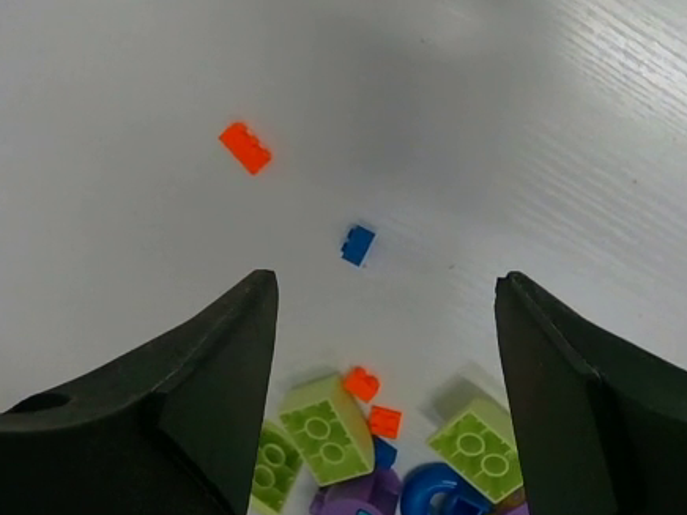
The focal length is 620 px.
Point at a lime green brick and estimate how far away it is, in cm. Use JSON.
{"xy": [323, 418], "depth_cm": 30.7}
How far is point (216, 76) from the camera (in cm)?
28.2
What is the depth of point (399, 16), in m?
0.26
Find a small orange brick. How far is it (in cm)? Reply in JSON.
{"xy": [386, 421], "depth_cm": 32.2}
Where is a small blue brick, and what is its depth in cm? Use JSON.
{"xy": [358, 241], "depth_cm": 29.0}
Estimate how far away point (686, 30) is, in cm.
24.3
